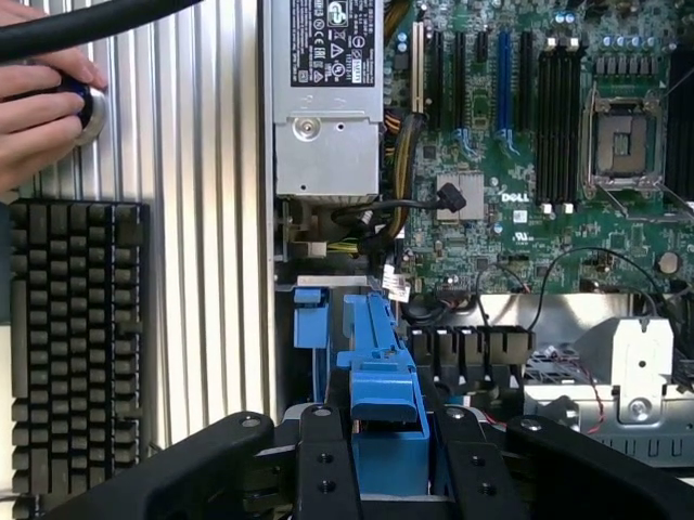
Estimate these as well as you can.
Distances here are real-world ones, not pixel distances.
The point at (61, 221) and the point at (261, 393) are 25 cm apart.
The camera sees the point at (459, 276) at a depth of 42 cm.
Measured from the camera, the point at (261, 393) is 44 cm away.
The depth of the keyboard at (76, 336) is 41 cm.
